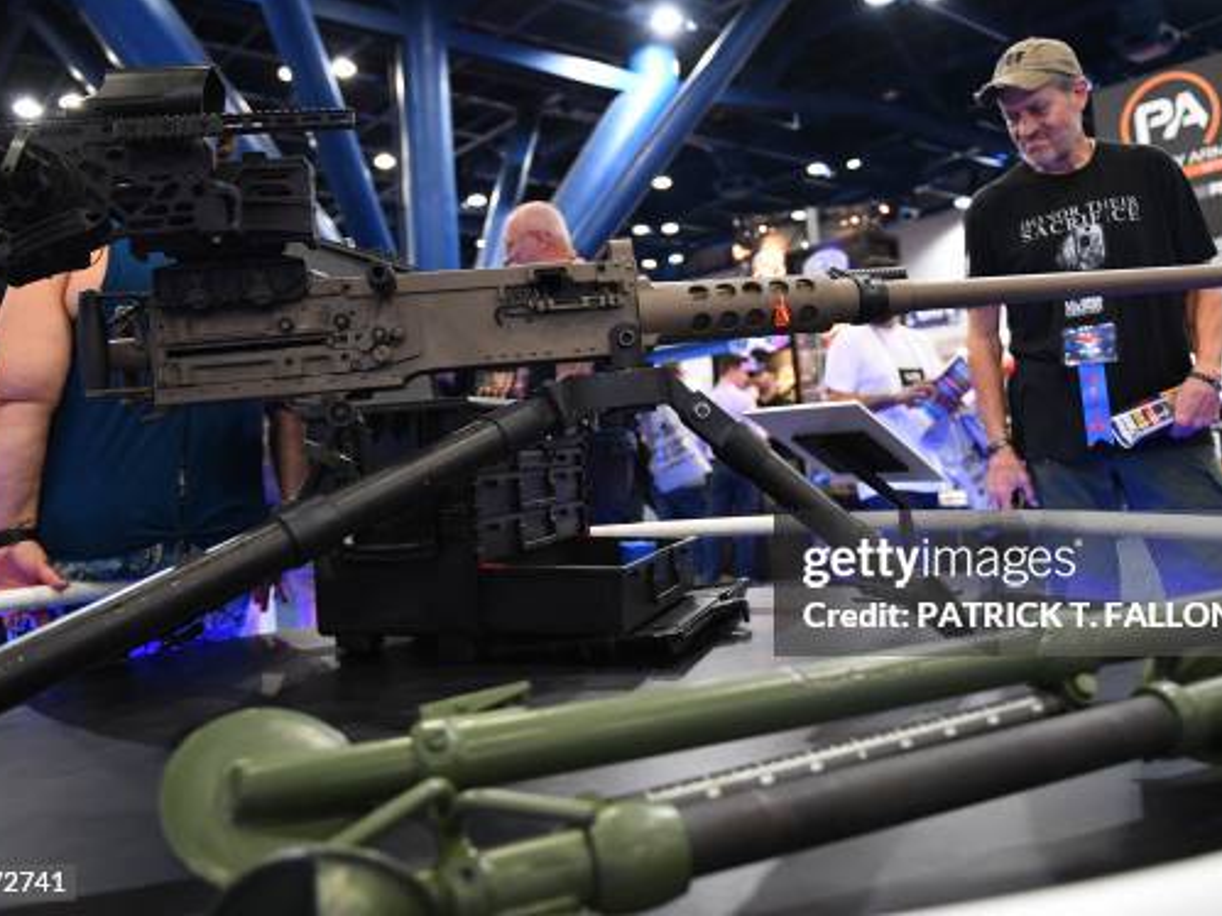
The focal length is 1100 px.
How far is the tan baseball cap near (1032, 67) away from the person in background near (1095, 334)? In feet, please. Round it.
2 feet
